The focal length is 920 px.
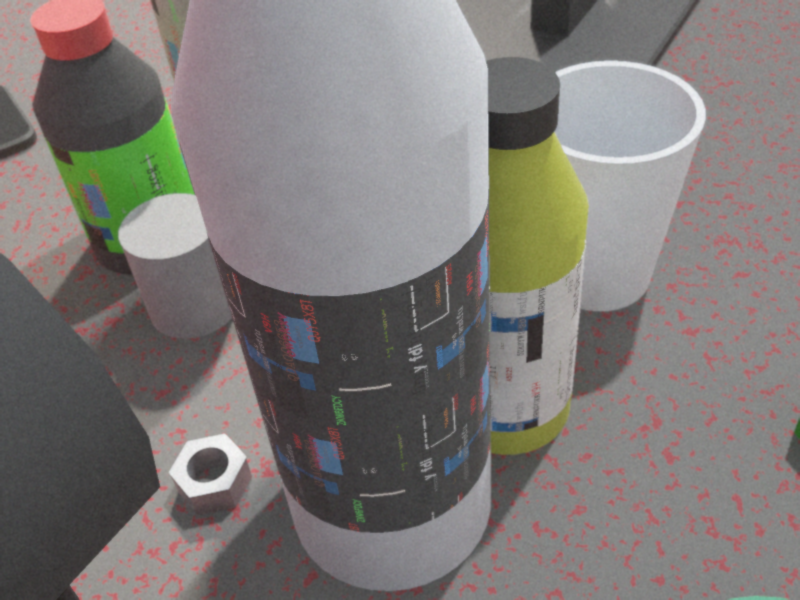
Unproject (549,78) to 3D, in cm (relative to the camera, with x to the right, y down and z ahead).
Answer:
(4.4, -6.6, 27.4)

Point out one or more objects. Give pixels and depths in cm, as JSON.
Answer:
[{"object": "cylinder", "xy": [175, 266], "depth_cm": 39.0}, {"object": "nut", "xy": [206, 459], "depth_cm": 36.6}]

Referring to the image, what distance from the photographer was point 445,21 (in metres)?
0.200

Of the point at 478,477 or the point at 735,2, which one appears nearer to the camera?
the point at 478,477

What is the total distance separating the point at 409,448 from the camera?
269 mm

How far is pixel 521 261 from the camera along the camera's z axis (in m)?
0.289

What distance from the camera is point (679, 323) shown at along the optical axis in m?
0.405

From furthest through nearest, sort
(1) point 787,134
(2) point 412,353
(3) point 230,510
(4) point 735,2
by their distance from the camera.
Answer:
(4) point 735,2
(1) point 787,134
(3) point 230,510
(2) point 412,353

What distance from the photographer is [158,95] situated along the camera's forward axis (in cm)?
41.0

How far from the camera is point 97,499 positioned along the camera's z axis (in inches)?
5.18

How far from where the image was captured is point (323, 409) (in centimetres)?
25.5

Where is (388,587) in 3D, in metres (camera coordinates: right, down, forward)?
(-0.004, 0.102, 0.326)

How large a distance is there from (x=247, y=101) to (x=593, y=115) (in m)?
0.243

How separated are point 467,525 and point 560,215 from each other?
0.370ft

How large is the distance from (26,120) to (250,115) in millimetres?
403

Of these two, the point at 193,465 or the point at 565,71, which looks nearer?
the point at 193,465

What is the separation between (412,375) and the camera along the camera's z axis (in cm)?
24.7

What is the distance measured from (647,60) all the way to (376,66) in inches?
15.21
